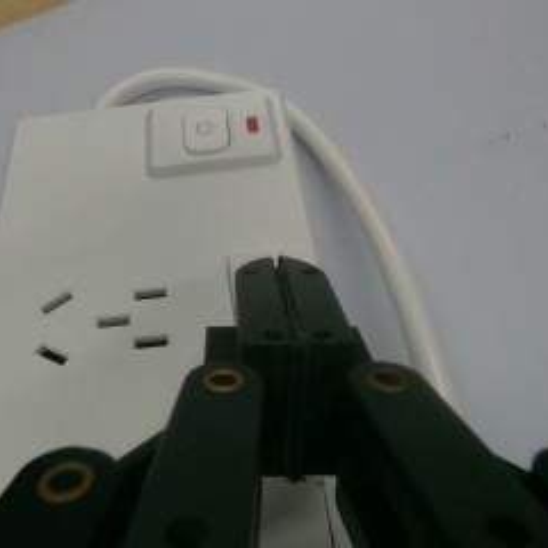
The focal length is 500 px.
- Where along the depth axis is the red light, counting from the camera? Use millimetres. Tell me briefly.
- Approximately 146 mm.
- how far between the push switch seen at (202, 135) and the strip seen at (81, 250)
Use millimetres. Tell me briefly.
- 48 mm
- What's the grasp width for the push switch? Use millimetres. Tell me briefly.
- Approximately 13 mm.
